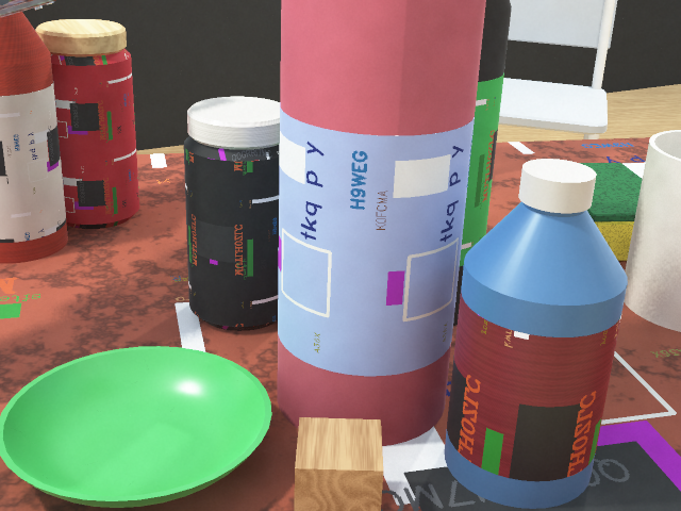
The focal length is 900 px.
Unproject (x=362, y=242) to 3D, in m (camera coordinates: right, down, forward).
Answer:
(0.009, -0.006, 0.387)

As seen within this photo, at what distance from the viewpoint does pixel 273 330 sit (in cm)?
53.2

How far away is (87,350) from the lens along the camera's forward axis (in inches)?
19.83

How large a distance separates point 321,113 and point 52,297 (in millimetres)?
267

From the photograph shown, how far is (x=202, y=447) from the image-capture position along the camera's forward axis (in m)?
0.42

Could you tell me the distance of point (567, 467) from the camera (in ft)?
1.27

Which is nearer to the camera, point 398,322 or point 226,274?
point 398,322

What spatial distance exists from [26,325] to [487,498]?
0.29 m

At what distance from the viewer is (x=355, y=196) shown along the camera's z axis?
379 mm

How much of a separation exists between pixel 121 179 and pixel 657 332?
380mm

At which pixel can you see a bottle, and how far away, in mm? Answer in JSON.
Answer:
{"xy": [534, 345], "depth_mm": 361}

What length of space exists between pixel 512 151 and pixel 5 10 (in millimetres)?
517

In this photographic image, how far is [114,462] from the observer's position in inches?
16.09

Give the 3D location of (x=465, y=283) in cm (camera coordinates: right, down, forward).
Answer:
(5.3, 1.2, 38.2)

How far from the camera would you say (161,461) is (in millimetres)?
410

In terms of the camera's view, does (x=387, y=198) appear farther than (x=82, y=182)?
No

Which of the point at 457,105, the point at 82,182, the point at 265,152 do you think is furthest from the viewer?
the point at 82,182

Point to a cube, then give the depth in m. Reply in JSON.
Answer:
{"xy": [338, 465], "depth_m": 0.361}

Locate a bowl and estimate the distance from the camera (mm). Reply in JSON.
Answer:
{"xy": [133, 426], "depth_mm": 434}

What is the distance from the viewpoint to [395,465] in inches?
16.50
